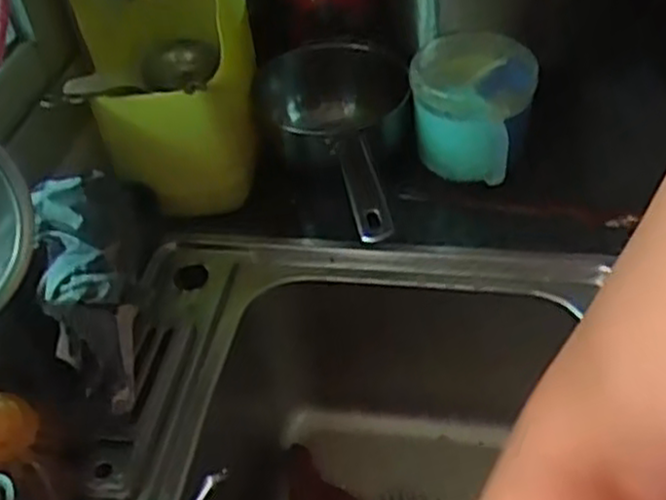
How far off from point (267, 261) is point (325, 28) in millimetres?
268

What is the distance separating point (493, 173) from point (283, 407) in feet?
1.01

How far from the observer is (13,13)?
2.123ft

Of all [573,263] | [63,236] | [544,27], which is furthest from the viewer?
[544,27]

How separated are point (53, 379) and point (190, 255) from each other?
21.9 centimetres

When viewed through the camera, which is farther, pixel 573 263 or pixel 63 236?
pixel 573 263

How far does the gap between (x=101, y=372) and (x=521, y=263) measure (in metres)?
0.35

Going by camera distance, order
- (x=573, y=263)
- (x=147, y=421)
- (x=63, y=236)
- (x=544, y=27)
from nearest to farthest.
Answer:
(x=63, y=236) → (x=147, y=421) → (x=573, y=263) → (x=544, y=27)

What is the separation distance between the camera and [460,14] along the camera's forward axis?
726mm

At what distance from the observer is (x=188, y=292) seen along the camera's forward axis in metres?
0.67

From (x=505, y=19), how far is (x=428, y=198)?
0.18 meters

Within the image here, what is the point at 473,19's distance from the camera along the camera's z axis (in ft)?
2.38

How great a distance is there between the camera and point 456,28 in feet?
2.41

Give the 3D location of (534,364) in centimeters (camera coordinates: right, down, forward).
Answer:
(18.7, 10.6, 70.5)

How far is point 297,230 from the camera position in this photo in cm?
74.4

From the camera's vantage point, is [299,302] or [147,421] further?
[299,302]

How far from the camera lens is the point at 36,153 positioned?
0.66 meters

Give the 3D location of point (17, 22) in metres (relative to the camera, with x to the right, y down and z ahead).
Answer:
(-0.266, -0.191, 0.649)

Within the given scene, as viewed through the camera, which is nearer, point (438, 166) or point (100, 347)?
point (100, 347)

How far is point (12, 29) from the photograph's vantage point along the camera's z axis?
0.64 meters

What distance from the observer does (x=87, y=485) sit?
0.54 metres

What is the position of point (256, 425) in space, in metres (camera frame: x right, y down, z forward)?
(-0.076, 0.175, 0.763)

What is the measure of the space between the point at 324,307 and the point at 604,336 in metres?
0.49
